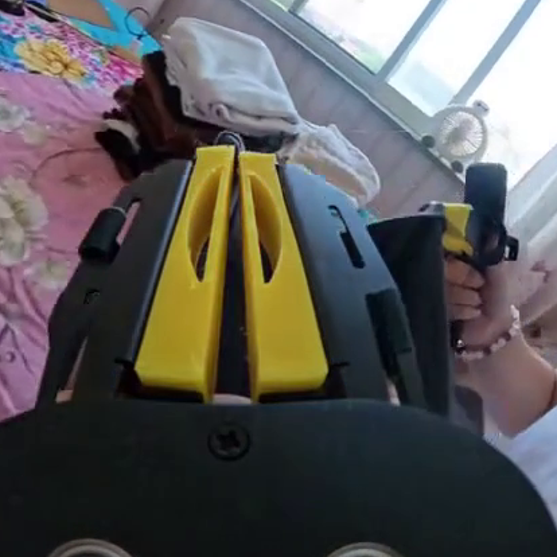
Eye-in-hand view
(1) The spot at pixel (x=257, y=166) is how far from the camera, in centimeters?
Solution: The camera is 10.7 centimeters from the spot at pixel (x=257, y=166).
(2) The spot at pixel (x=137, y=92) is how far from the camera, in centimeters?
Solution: The camera is 69.1 centimeters from the spot at pixel (x=137, y=92).
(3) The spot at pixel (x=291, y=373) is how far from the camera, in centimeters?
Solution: The camera is 7.1 centimeters from the spot at pixel (x=291, y=373).
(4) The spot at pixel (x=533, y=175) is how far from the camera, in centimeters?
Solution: The camera is 128.8 centimeters from the spot at pixel (x=533, y=175).
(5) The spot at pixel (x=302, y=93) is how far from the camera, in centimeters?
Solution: The camera is 165.5 centimeters from the spot at pixel (x=302, y=93).
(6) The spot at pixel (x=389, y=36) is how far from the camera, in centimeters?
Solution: The camera is 151.7 centimeters from the spot at pixel (x=389, y=36).
